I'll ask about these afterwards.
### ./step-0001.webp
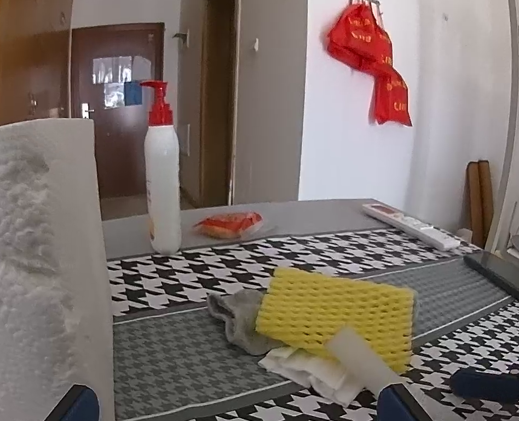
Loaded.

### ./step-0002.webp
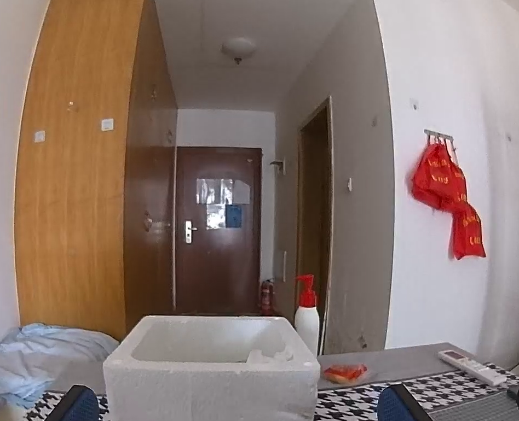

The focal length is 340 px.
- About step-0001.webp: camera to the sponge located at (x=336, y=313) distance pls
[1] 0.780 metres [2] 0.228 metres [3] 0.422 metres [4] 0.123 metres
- 2
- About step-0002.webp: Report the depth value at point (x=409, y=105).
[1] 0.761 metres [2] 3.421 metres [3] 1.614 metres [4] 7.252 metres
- 3
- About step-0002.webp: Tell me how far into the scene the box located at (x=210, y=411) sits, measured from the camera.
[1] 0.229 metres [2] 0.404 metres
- 1
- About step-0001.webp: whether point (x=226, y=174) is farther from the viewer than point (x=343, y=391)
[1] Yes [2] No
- 1
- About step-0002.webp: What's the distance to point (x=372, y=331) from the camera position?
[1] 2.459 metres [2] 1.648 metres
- 2
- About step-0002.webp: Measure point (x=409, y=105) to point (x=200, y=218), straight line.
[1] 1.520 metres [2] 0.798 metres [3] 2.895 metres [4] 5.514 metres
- 3
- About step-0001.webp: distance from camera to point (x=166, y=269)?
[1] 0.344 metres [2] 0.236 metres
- 1
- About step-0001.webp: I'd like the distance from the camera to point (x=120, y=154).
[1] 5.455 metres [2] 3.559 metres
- 2
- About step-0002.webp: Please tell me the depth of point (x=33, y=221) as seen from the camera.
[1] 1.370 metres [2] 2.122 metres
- 1
